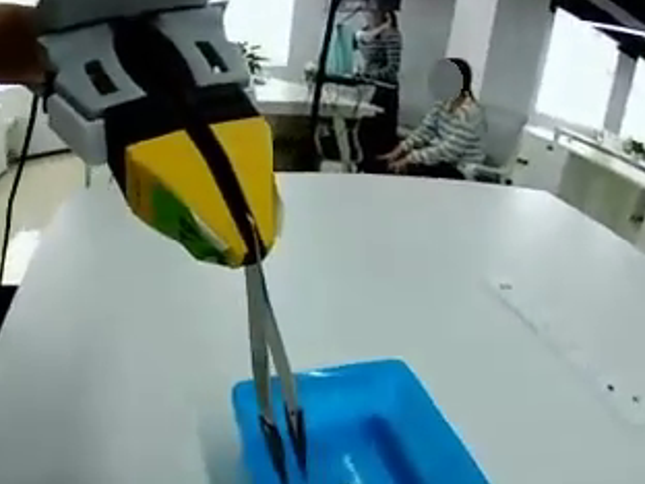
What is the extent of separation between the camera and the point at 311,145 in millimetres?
2272

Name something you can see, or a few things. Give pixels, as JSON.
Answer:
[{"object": "tweezers", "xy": [271, 363]}]

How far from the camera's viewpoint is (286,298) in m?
0.46

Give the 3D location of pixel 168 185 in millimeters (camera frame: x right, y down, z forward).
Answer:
(-44, -18, 121)

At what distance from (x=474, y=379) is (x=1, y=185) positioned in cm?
420.8

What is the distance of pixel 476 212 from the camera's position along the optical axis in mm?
827

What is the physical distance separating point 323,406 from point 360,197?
55.3 centimetres

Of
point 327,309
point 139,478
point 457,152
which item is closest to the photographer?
point 139,478

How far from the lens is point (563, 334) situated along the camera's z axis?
0.46 meters

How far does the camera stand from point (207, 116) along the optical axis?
142 millimetres

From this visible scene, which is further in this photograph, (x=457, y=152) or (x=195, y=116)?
(x=457, y=152)

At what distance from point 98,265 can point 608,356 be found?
62.3cm

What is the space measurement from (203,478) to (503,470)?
0.709 ft

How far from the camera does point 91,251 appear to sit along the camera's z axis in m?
0.52

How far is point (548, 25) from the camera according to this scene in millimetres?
3966

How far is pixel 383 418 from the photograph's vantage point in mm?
297

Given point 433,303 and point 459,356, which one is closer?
point 459,356

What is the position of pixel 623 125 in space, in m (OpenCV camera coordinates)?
(4.029, -1.892, 4.894)
